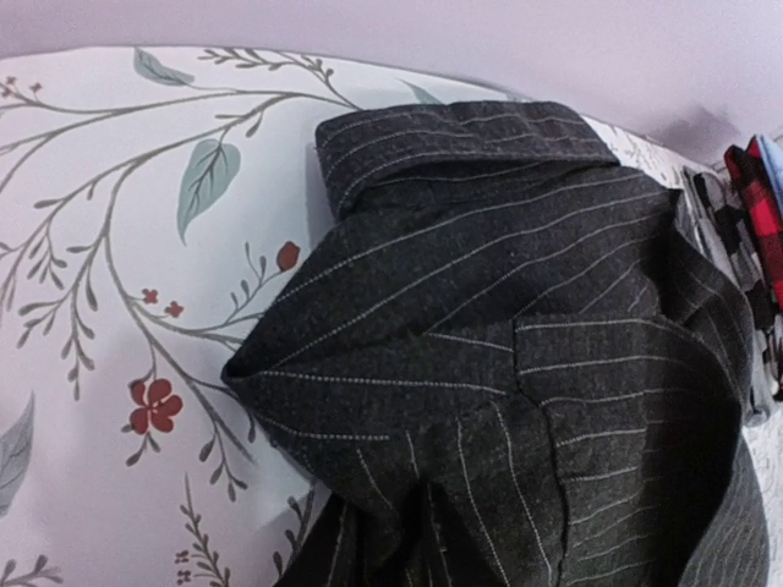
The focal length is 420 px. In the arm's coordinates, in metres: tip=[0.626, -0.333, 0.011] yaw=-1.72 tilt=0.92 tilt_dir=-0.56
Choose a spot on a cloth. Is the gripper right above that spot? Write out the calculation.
Cloth: pixel (504, 360)
Where the gripper would land: (389, 499)
Error right in the image ≈ 0.028 m
Error up in the image ≈ 0.036 m
Image right, in the arm's axes = (cos(yaw), sin(yaw)) = (cos(-1.72), sin(-1.72)) = (-0.149, -0.989)
Image up, in the arm's axes = (-sin(yaw), cos(yaw)) = (0.989, -0.149)
Move = error right · image right + error up · image up = 0.028 · (-0.149, -0.989) + 0.036 · (0.989, -0.149) = (0.031, -0.033) m
New position = tip + move = (0.626, -0.333) + (0.031, -0.033) = (0.657, -0.366) m
Distance to move = √(0.031² + (-0.033)²) = 0.045 m
Lined up (within 0.02 m)? 0.045 ≥ 0.02, so no
